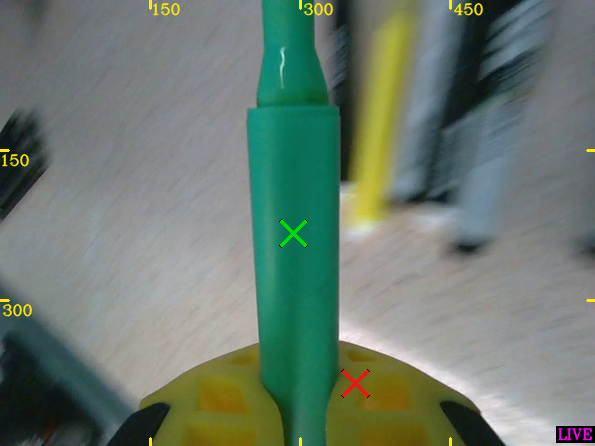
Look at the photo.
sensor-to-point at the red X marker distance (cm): 6.9
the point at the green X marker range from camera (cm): 5.7
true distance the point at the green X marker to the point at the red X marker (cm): 3.3
